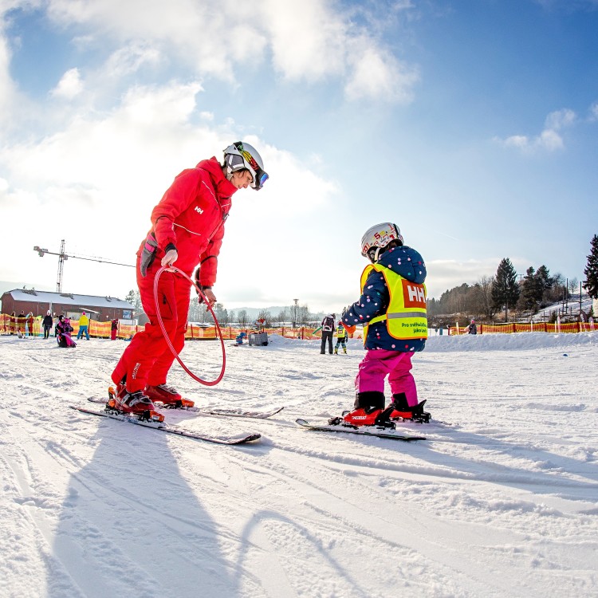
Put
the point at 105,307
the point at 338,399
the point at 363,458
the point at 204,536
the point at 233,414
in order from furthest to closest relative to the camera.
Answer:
the point at 105,307 → the point at 338,399 → the point at 233,414 → the point at 363,458 → the point at 204,536

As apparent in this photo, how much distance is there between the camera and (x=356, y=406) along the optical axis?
3.03 meters

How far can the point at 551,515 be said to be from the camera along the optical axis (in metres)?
1.42

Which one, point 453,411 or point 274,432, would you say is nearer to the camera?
point 274,432

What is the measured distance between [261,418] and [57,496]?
173 centimetres

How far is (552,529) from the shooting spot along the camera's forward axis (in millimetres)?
1311

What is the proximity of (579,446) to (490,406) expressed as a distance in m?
1.64

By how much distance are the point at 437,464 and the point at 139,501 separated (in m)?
1.38

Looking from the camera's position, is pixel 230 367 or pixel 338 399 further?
pixel 230 367

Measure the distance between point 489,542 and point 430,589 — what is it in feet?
1.14

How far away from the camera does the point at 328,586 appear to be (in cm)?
99

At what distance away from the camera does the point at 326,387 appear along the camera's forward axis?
17.0 ft

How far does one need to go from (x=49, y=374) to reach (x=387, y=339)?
16.6 feet

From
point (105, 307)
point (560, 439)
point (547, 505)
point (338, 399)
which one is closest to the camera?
point (547, 505)

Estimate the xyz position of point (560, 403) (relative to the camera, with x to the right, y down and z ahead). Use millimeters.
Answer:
(2492, 998, 3828)

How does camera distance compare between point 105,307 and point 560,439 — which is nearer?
point 560,439

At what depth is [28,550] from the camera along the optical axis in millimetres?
1140

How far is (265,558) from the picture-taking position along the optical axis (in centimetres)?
112

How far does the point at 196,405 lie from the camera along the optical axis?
382 cm

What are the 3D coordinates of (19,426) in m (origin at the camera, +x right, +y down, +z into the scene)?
(-1.85, 0.84, 2.66)

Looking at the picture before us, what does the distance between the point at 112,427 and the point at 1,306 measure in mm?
86730

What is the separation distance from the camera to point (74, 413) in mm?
3180

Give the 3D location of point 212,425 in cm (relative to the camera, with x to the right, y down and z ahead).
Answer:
(-62, 90, 287)
